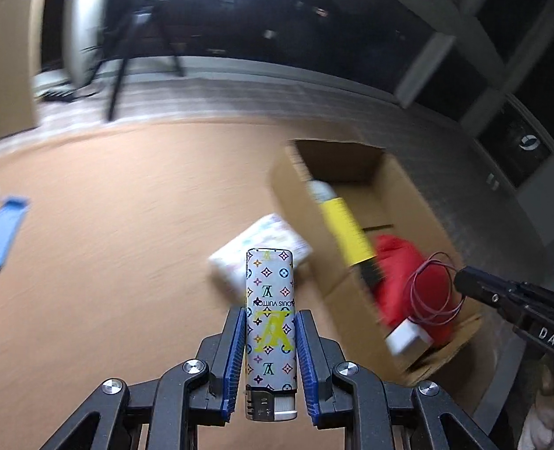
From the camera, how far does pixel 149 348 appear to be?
0.174 m

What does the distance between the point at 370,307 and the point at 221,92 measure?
405 mm

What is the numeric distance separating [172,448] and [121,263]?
196 mm

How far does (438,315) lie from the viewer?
8.71 inches

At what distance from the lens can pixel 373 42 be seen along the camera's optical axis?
1.944 feet

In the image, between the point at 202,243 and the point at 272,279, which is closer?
the point at 272,279

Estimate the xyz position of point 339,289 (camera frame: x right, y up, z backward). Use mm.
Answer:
(55, -56, -230)

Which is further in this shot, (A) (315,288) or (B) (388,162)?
(B) (388,162)

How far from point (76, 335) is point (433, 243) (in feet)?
1.288

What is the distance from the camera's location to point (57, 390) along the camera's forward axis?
12.3 centimetres

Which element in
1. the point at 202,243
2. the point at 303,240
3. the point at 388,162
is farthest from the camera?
the point at 388,162

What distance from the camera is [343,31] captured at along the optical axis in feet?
1.761

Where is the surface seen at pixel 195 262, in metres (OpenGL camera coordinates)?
(-0.072, -0.033, -0.231)

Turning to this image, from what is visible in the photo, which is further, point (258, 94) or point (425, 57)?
point (425, 57)

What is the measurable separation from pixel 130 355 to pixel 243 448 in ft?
0.368

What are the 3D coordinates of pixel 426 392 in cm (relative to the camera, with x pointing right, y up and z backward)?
(4.6, -4.9, -6.1)

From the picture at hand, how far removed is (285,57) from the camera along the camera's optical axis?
54.8 centimetres

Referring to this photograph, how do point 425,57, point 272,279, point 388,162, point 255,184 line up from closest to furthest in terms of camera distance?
point 272,279
point 255,184
point 388,162
point 425,57

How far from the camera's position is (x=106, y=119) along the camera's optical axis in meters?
0.298

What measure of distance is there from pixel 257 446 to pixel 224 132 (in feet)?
1.183

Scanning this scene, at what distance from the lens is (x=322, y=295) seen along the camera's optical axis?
0.837 feet

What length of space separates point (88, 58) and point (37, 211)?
268mm

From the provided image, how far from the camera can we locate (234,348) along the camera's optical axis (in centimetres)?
8.8
